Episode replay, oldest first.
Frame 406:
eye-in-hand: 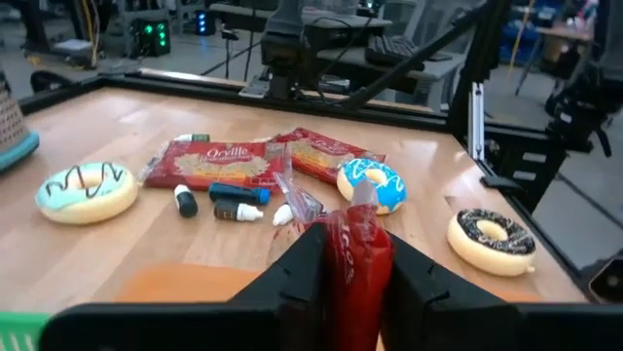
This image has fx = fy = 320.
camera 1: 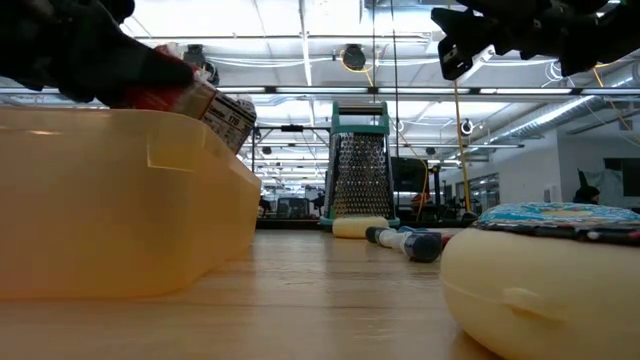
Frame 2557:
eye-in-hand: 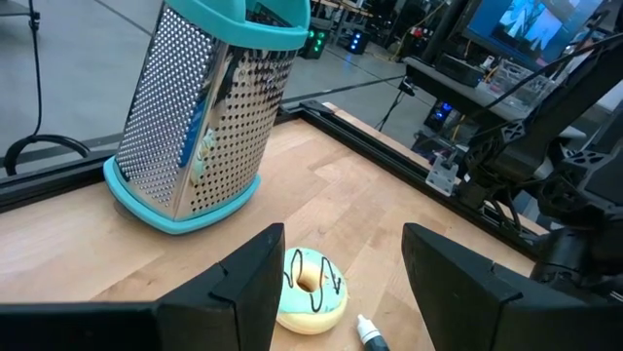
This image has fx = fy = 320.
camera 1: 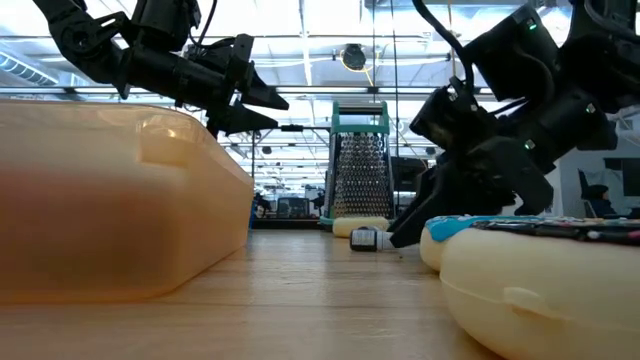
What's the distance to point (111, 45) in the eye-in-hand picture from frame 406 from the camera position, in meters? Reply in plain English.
The distance from the camera to point (111, 45) in the eye-in-hand picture from frame 406 is 4.129 meters.
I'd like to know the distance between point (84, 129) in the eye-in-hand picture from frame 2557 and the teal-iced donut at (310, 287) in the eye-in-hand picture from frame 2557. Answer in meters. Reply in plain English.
The estimated distance from the teal-iced donut at (310, 287) in the eye-in-hand picture from frame 2557 to point (84, 129) in the eye-in-hand picture from frame 2557 is 1.888 meters.
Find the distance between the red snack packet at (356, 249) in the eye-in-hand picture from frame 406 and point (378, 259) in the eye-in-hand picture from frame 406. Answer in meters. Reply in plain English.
A straight line from the red snack packet at (356, 249) in the eye-in-hand picture from frame 406 to point (378, 259) in the eye-in-hand picture from frame 406 would be 0.006 meters long.
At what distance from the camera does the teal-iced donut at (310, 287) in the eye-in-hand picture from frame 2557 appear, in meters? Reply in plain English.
The depth of the teal-iced donut at (310, 287) in the eye-in-hand picture from frame 2557 is 0.289 meters.
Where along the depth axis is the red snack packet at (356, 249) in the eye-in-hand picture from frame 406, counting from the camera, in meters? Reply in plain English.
In camera coordinates, the red snack packet at (356, 249) in the eye-in-hand picture from frame 406 has a depth of 0.080 meters.
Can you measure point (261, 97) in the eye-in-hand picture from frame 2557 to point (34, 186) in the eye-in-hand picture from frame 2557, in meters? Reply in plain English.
A string stretched from point (261, 97) in the eye-in-hand picture from frame 2557 to point (34, 186) in the eye-in-hand picture from frame 2557 would measure 0.211 meters.
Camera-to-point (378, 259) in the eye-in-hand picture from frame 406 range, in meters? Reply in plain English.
Measured from the camera, point (378, 259) in the eye-in-hand picture from frame 406 is 0.077 meters away.
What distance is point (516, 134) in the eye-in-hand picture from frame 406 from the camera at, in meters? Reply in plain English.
Point (516, 134) in the eye-in-hand picture from frame 406 appears at a camera distance of 0.629 meters.
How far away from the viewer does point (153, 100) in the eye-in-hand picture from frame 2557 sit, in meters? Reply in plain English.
In camera coordinates, point (153, 100) in the eye-in-hand picture from frame 2557 has a depth of 0.246 meters.
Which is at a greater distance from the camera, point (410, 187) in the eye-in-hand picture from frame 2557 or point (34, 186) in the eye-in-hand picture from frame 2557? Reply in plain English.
Of point (410, 187) in the eye-in-hand picture from frame 2557 and point (34, 186) in the eye-in-hand picture from frame 2557, the one with the larger depth is point (410, 187) in the eye-in-hand picture from frame 2557.
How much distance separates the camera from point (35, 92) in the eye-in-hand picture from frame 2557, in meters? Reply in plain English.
In camera coordinates, point (35, 92) in the eye-in-hand picture from frame 2557 has a depth of 1.791 meters.
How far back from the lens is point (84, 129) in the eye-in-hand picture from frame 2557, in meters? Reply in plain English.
Measured from the camera, point (84, 129) in the eye-in-hand picture from frame 2557 is 1.674 meters away.
